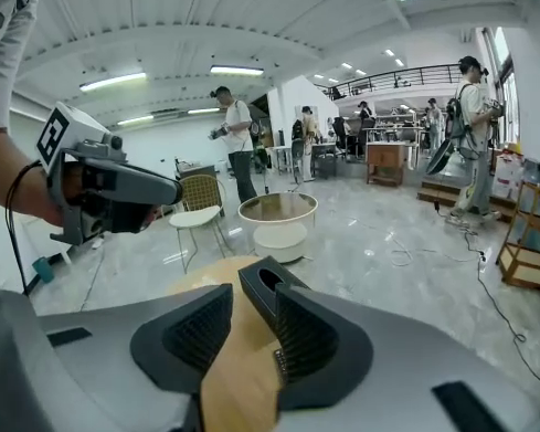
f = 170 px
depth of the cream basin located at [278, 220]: 3.4 feet
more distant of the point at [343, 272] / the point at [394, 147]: the point at [394, 147]
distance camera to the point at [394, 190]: 8.1 feet
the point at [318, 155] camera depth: 13.1 feet
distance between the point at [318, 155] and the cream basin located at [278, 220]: 11.7 feet
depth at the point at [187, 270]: 4.4 feet
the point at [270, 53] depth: 8.4 feet
